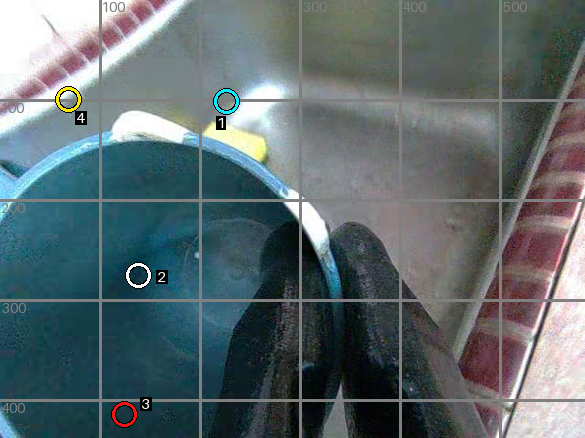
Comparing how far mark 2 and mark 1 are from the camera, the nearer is mark 2.
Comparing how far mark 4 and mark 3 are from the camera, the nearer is mark 3.
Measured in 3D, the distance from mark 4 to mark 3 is 25.3 centimeters.
